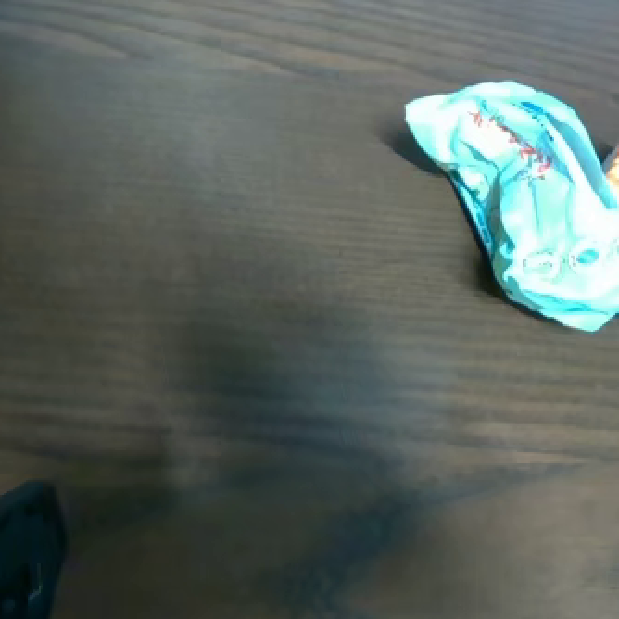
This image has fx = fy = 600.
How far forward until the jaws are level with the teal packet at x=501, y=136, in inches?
roughly 6.3 in
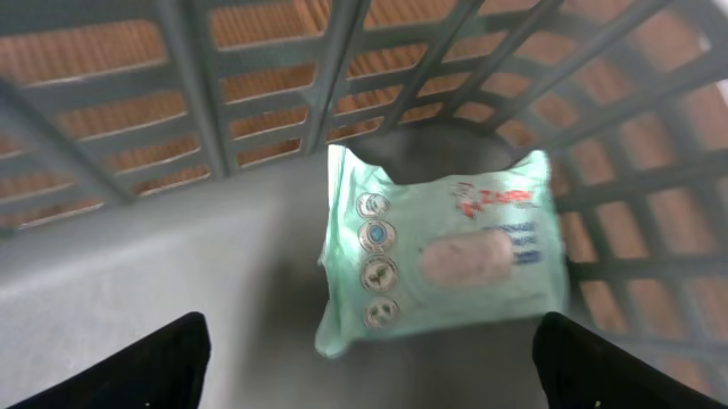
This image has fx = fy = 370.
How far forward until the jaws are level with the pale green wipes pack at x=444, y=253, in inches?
roughly 2.0 in
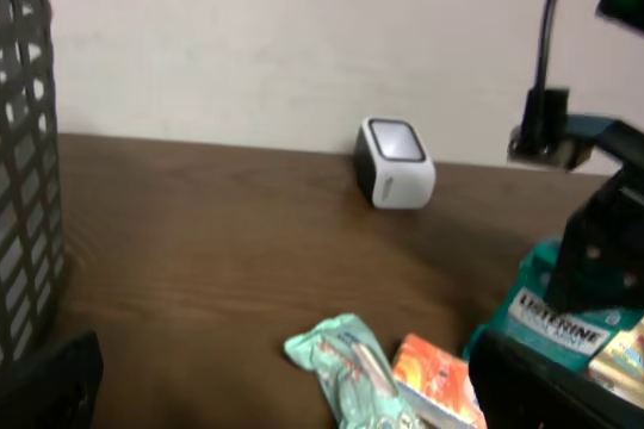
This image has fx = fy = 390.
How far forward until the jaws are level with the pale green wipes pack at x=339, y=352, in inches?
roughly 5.5 in
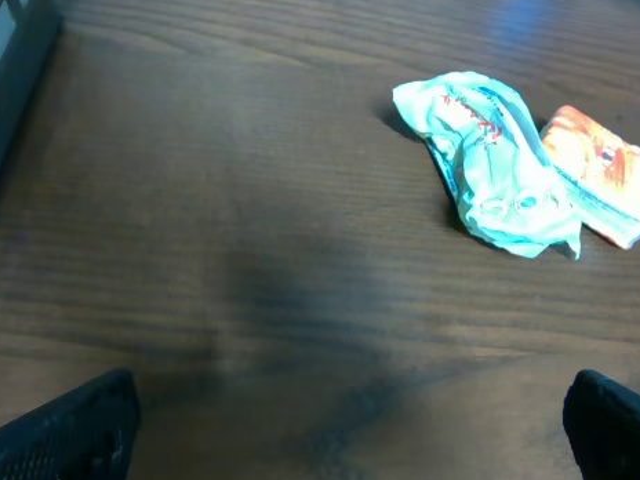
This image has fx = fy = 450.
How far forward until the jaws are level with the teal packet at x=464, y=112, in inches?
roughly 6.3 in
